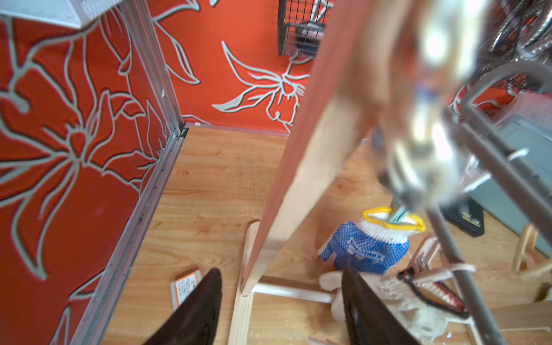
How far is point (x=365, y=251) from me, looking through this camera, in cm? Format: JSON -> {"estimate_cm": 28.5}
I need the actual distance from point (x=365, y=251) to point (x=201, y=82), not the on-screen one. (in cm) Format: JSON -> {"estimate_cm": 50.4}
Say how much deeper point (x=141, y=295) sits than point (x=66, y=52). (in cm) Format: JSON -> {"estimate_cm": 5.9}
How far do you reckon point (x=301, y=294) is from point (x=159, y=298), in cm? Format: JSON -> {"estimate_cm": 24.2}
